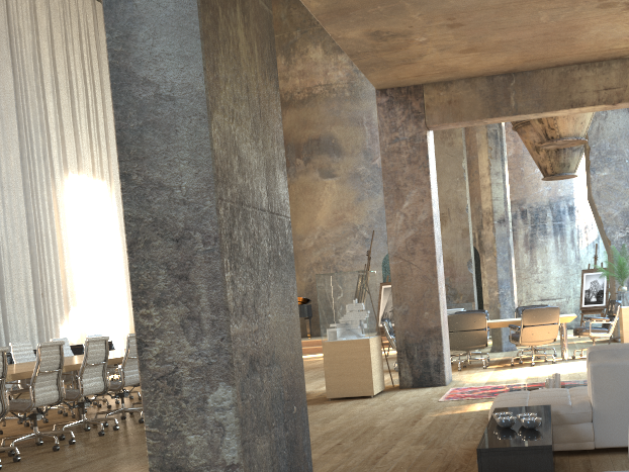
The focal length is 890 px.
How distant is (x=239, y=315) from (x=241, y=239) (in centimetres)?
37

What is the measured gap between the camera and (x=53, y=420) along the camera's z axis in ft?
36.9

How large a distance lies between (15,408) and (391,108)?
5.94m

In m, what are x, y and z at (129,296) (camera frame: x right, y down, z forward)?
(-4.38, 1.47, 21.62)

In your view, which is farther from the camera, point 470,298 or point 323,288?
point 323,288

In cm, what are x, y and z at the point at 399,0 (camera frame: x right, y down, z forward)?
(79, -212, 840)

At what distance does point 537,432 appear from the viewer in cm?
458

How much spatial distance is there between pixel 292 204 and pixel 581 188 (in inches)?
322

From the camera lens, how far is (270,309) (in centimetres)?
449

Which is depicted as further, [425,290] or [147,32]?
[425,290]

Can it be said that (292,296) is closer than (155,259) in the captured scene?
No

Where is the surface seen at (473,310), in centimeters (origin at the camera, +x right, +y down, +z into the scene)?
(278, 129, 1538)

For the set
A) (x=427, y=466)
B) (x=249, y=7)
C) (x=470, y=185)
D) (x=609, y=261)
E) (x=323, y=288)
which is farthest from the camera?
(x=323, y=288)

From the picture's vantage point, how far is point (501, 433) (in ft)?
15.3

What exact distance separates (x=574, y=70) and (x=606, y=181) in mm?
6527

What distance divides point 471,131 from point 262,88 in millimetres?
20976

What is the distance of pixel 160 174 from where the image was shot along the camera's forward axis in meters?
4.02

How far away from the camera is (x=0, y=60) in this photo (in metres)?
17.9

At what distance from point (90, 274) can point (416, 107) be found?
10.8 m

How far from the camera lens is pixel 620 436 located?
5624mm

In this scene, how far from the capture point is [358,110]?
25858mm

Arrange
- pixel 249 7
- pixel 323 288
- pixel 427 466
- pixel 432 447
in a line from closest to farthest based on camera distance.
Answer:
pixel 249 7
pixel 427 466
pixel 432 447
pixel 323 288

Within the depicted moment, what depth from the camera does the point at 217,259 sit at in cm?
393
